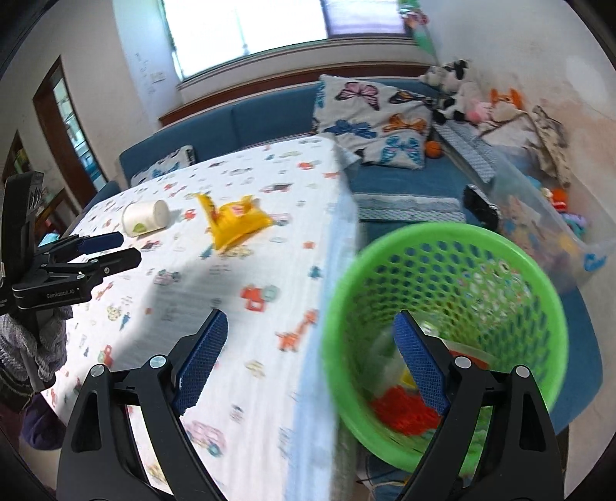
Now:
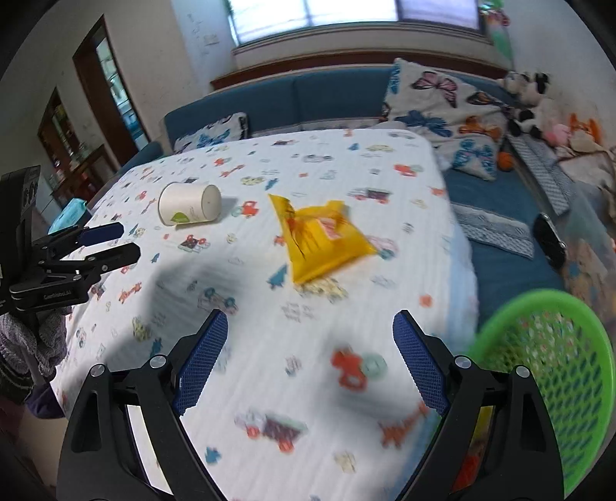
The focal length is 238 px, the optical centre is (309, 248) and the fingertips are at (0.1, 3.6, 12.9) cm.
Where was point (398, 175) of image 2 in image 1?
[300, 170]
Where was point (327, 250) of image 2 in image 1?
[235, 224]
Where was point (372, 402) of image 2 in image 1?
[270, 318]
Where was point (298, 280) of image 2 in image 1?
[219, 250]
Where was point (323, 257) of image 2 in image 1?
[234, 230]
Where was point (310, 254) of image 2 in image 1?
[225, 230]
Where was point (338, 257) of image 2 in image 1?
[245, 229]
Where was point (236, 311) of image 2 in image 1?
[180, 279]
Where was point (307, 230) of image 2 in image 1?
[223, 215]
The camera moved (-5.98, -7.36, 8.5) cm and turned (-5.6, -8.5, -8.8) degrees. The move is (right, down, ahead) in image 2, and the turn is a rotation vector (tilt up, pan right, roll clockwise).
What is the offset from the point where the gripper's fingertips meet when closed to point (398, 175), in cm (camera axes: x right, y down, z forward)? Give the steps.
Same point in image 1: (300, 170)
Lens distortion: too large to triangulate
Depth ≈ 31.7 cm
Right of the camera ≈ 12.8 cm
Down from the camera ≈ -10.6 cm
From the fingertips = (right, down, depth) - fingertips = (12.8, -10.6, 31.7) - (0.1, 3.6, 12.9) = (12.7, -14.2, 18.8) cm
Would closing now pinch that exact spot? no
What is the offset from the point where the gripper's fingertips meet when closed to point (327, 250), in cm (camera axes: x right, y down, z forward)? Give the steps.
Same point in image 1: (235, 224)
Lens distortion: small
With the camera's turn undone = (235, 224) rotated by (5.6, 8.5, 8.8) degrees = (277, 193)
Disparity in y = 193 - 250 = -57 px
Pixels from centre = 193 - 248 = -55 px
Depth = (focal length · move down - pixels from centre · move ahead) / disparity = (238 · (-7.36) - (-55) · 8.5) / (-57) = (-1751.68 - (-467.5)) / (-57) = -1284.18 / (-57) = 22.5 cm
Right of the camera = (x - centre x) · depth / focal length = (327 - 309) · 22.5 / 238 = 1.7 cm
Down from the camera = (y - centre y) · depth / focal length = (250 - 248) · 22.5 / 238 = 0.2 cm
From the fingertips = (right, down, depth) - fingertips = (1.7, 0.2, 22.5) - (0.1, 3.6, 12.9) = (1.6, -3.4, 9.6) cm
Would closing now pinch that exact spot? no
